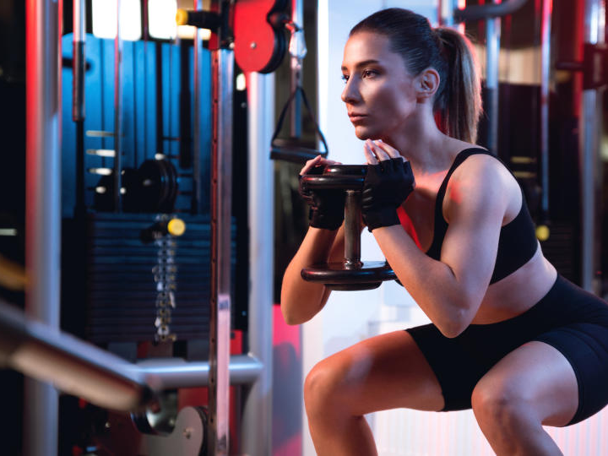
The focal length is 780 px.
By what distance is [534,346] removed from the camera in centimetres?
165

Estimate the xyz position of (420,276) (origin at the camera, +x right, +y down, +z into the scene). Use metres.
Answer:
(0.23, 0.10, 1.52)

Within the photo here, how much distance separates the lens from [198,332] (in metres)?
2.79

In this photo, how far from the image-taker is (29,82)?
101 inches

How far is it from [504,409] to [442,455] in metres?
1.38

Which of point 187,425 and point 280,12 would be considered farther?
point 187,425

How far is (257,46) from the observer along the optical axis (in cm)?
221

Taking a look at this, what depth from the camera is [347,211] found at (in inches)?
64.2

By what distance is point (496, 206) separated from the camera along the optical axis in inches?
62.0

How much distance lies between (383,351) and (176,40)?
1.66 metres

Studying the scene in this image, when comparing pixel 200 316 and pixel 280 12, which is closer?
pixel 280 12

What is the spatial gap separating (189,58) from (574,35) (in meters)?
1.73

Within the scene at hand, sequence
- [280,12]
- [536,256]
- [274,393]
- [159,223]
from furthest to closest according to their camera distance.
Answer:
1. [274,393]
2. [159,223]
3. [280,12]
4. [536,256]

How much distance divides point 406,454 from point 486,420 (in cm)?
145

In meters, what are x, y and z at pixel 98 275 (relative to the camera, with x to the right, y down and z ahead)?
(-0.69, 0.16, 2.61)

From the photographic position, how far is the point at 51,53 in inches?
100

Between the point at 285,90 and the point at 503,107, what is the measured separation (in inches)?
37.8

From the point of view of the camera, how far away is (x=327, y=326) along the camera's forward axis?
2.95 m

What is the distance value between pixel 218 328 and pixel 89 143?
1007 millimetres

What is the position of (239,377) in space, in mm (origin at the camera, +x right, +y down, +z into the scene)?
(-235, 547, 2837)

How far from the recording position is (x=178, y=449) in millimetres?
2781

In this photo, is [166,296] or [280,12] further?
[166,296]

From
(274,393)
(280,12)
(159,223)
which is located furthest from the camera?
(274,393)
